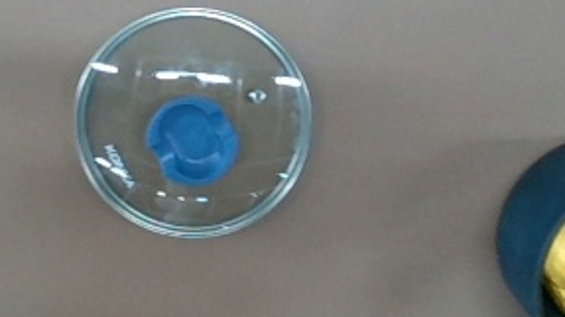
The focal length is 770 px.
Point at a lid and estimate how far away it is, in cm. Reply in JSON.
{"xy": [195, 103], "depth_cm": 50.2}
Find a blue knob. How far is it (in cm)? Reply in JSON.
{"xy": [195, 142], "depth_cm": 50.5}
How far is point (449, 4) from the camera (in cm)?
53.8
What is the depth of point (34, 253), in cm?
57.7
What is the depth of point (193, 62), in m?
0.548
